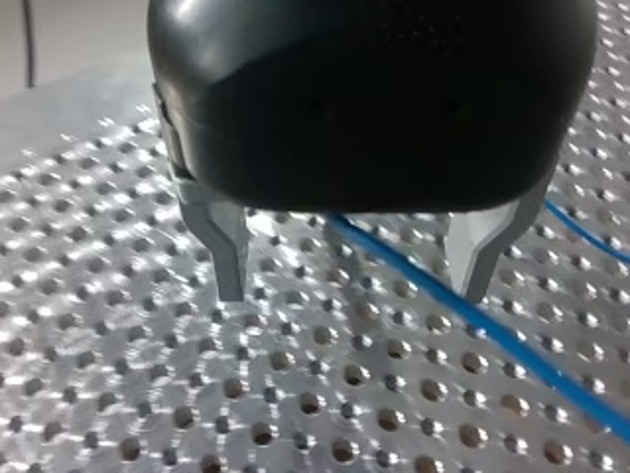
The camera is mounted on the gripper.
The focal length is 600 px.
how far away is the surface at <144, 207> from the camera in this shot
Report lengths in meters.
That's 0.273 meters.
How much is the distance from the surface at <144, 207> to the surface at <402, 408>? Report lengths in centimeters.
About 14.5 centimeters, straight-line.
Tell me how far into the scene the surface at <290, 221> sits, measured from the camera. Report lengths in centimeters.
Looks like 26.8 centimeters.
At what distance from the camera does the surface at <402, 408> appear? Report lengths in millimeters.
About 213 millimeters from the camera.
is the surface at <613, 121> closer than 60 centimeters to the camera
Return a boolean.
true
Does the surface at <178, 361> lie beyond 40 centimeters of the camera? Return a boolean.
false
